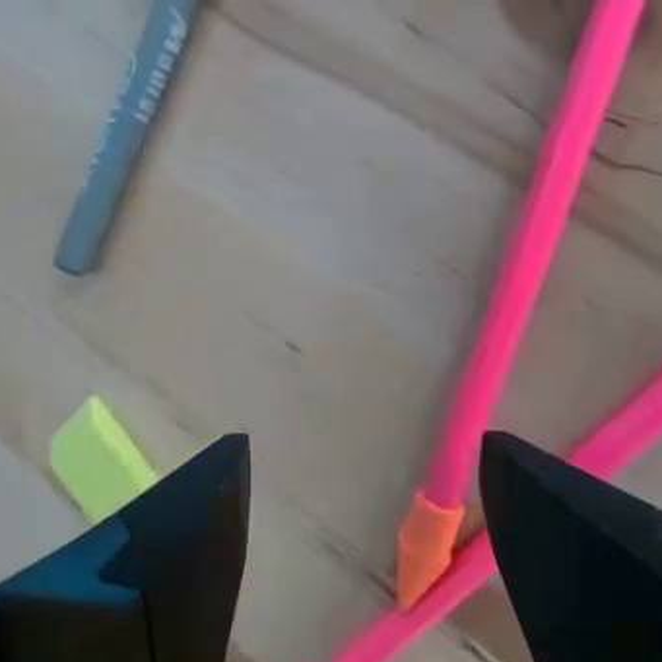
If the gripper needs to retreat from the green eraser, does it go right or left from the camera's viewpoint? right
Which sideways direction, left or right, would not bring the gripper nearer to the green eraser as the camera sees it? right
